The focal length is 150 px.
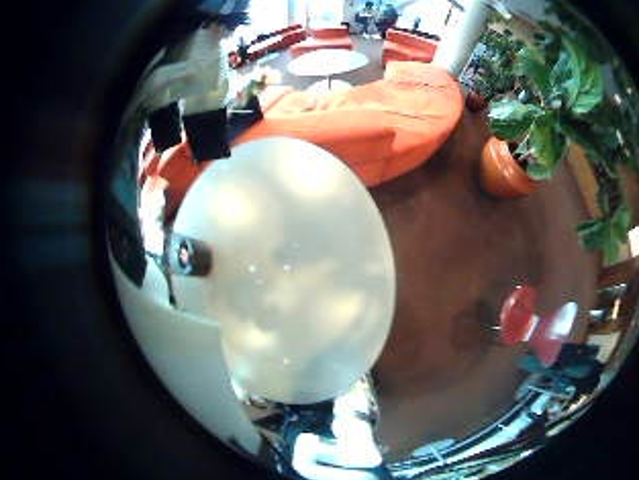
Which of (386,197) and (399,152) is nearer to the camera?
(399,152)

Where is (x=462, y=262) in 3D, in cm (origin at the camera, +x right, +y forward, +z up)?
(110.8, 87.8, -24.4)

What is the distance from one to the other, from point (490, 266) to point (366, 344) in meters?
1.408

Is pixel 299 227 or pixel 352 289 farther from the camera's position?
pixel 299 227

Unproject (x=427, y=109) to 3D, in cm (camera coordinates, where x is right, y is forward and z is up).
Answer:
(77.9, 72.8, 106.5)

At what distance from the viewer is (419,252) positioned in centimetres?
99.5

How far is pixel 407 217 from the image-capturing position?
1.047 metres

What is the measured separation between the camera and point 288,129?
0.667m

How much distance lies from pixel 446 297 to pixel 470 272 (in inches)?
12.29

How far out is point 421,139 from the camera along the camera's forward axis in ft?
2.356

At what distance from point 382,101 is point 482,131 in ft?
5.322

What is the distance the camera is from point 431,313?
918 mm

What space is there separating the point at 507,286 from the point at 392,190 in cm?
149.9

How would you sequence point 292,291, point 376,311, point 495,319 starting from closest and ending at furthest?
point 376,311
point 292,291
point 495,319

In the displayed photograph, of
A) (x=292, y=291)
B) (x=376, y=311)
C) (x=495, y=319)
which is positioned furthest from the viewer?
(x=495, y=319)

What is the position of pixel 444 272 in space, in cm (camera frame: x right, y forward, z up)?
(92.2, 92.2, -30.4)

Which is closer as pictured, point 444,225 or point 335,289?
point 335,289

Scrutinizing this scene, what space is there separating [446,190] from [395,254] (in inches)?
29.86

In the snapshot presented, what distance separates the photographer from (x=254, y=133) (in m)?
0.723

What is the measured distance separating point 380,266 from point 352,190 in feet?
0.716

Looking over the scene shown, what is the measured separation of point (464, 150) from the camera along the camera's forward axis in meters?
0.936

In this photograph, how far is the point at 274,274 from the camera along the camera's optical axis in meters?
0.429

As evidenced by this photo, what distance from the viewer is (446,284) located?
2.973 ft
